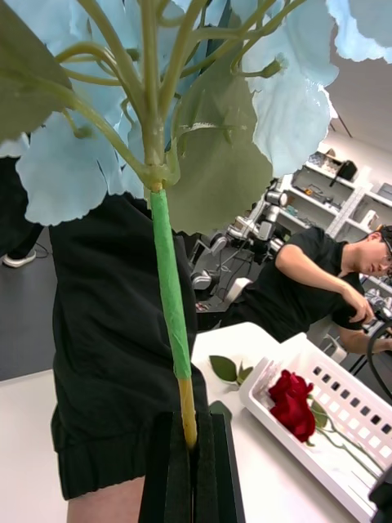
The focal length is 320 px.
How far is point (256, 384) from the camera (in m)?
0.59
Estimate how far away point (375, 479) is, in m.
0.62
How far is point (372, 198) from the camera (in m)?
5.03
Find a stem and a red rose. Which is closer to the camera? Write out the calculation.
Stem: at (163, 258), depth ≈ 9.9 cm
Red rose: at (296, 414), depth ≈ 56.4 cm
Comparison: 9.9 < 56.4
Closer to the camera: stem
